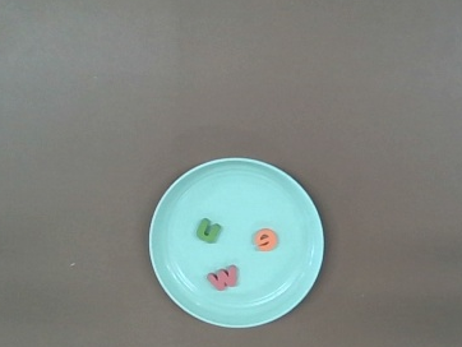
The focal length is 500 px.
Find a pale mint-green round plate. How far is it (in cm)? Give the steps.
Pixel: (244, 194)
Opposite edges: (149, 243), (323, 243)
Size in pixels = 323 − 149 = 174 px
Actual size ≈ 19.8 cm
Depth = focal length × actual size ÷ size in pixels = 500 × 19.8 ÷ 174 = 56.9 cm
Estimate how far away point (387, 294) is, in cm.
58.7
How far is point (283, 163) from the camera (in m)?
0.57
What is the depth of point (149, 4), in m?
0.54
